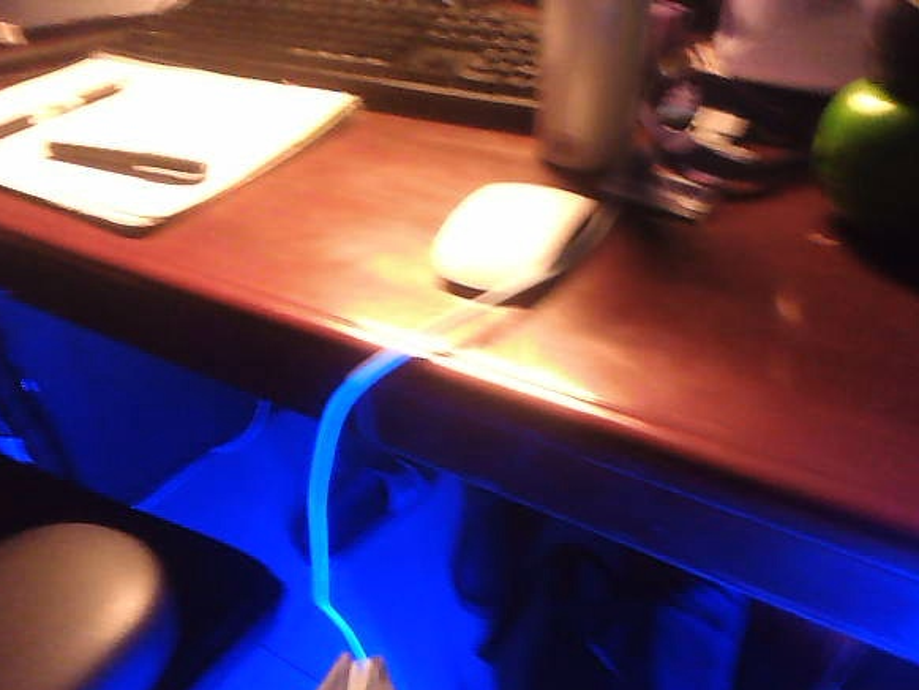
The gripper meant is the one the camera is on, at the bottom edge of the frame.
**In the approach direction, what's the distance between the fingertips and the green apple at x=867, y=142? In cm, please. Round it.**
It's 30 cm.

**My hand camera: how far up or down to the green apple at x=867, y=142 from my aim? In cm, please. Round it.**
I'd say 1 cm up.

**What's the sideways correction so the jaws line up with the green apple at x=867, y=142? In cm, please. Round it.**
Close to 22 cm to the right.

